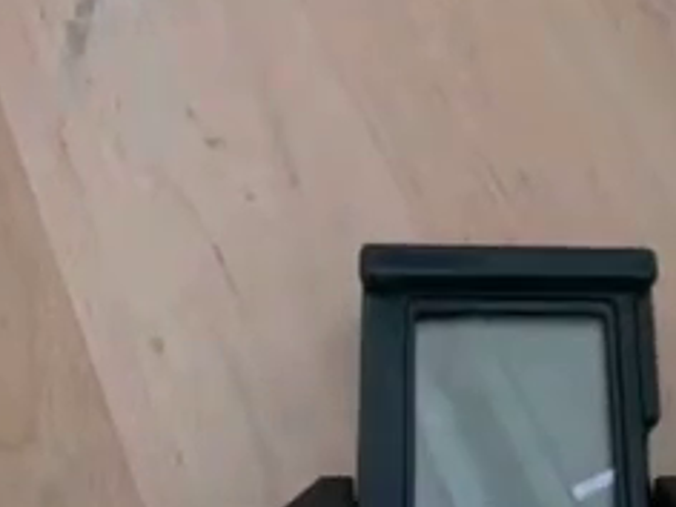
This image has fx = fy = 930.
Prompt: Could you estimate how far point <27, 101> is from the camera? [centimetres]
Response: 14

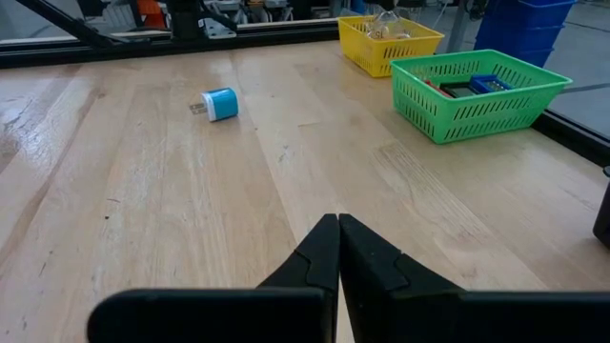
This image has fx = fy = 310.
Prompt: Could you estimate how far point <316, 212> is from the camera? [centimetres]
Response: 24

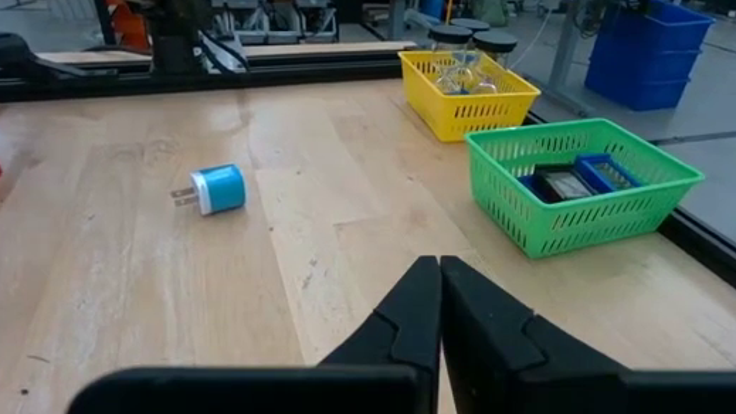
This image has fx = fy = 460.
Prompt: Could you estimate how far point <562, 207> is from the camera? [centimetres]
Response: 29

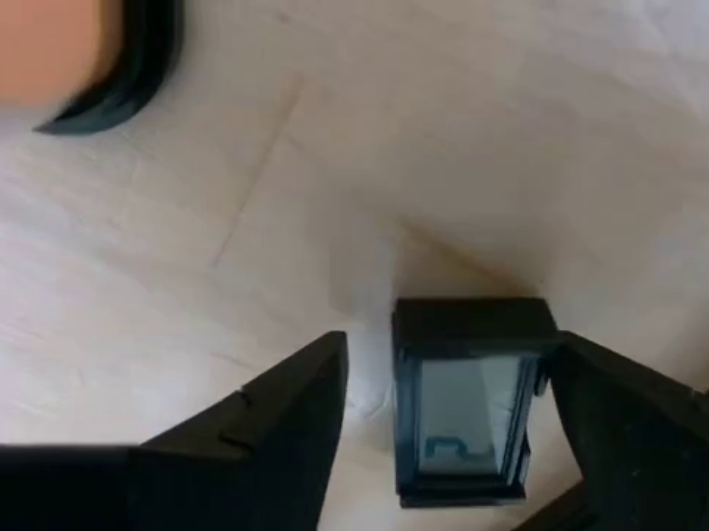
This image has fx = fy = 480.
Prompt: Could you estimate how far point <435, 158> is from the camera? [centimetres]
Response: 9

